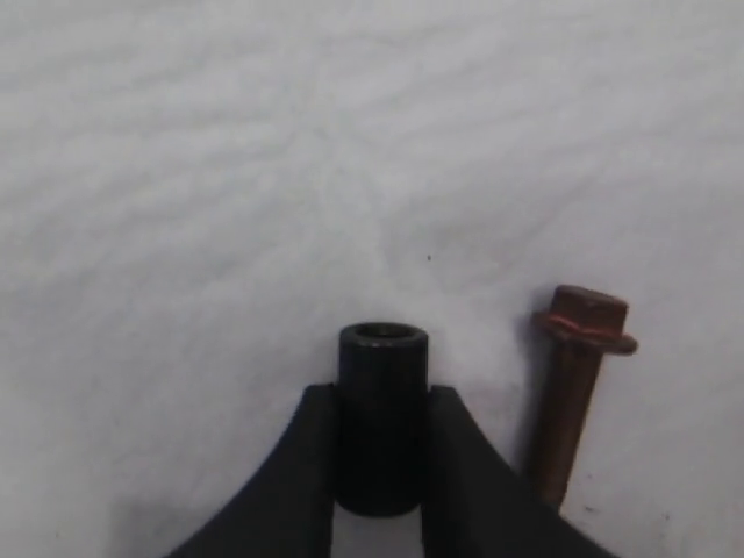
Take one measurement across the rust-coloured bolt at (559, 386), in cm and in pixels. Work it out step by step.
Real span: about 4.2 cm
Edges: (522, 463), (604, 294)
Span in pixels = sqrt((604 - 522)^2 + (463 - 294)^2) = 188 px
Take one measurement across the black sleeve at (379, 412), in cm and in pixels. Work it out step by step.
Real span: about 3.5 cm
Edges: (378, 516), (381, 322)
Span in pixels = sqrt((381 - 378)^2 + (516 - 322)^2) = 194 px
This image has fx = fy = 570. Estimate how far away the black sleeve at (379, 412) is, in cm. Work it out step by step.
Depth = focal length * real span / span in pixels = 570 * 3.5 / 194 = 10.3 cm
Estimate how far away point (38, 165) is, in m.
0.11
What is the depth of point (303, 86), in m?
0.11
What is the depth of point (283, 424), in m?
0.12
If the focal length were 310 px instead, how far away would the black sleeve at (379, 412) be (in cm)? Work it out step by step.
Depth = focal length * real span / span in pixels = 310 * 3.5 / 194 = 5.6 cm
